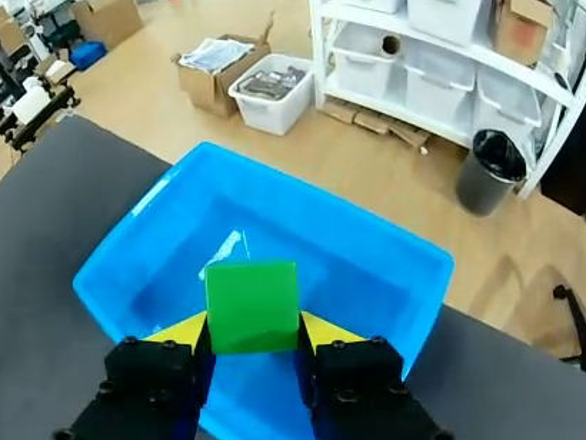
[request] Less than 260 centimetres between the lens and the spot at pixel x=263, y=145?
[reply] yes
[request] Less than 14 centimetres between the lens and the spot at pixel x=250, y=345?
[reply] yes
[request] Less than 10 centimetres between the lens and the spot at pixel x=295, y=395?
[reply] no
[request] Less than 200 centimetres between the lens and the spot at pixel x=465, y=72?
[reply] yes
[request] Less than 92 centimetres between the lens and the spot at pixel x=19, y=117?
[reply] no
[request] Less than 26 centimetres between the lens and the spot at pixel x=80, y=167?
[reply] no
